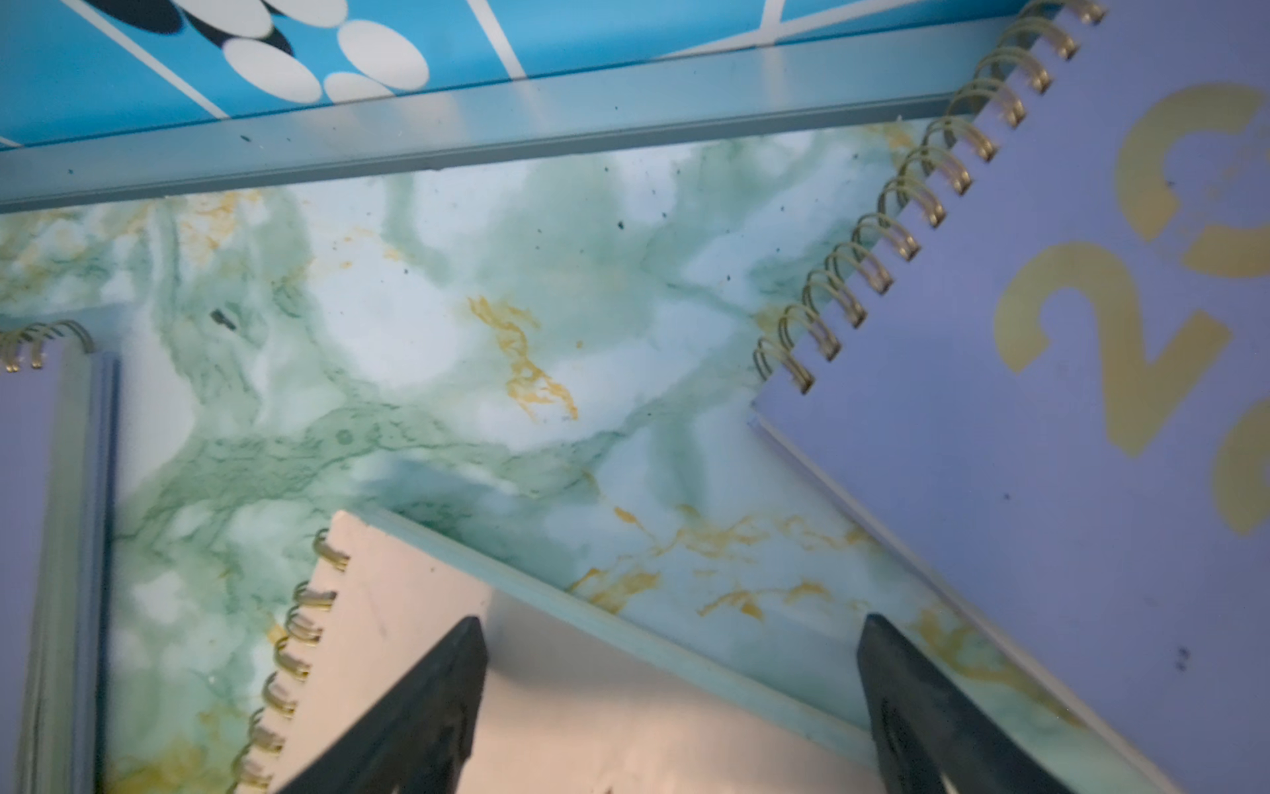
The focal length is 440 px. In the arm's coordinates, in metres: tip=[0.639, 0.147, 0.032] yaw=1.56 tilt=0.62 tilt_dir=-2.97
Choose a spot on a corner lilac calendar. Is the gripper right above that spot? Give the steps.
Corner lilac calendar: at (1065, 412)
Spot straight below the gripper: (667, 625)
Gap right in the image ≈ 0.078 m
Gap up in the image ≈ 0.045 m
Image right, in the arm's axes = (cos(yaw), sin(yaw)) = (cos(1.56), sin(1.56)) = (0.011, 1.000)
Image up, in the arm's axes = (-sin(yaw), cos(yaw)) = (-1.000, 0.011)
Move = gap right * image right + gap up * image up = 0.078 * (0.011, 1.000) + 0.045 * (-1.000, 0.011) = (-0.044, 0.078) m
Goal = tip + move = (0.639, 0.147) + (-0.044, 0.078) = (0.595, 0.225) m
Length of the move = sqrt((-0.044)^2 + 0.078^2) = 0.090 m
Lined up (within 0.02 m)? 0.090 >= 0.02, so no
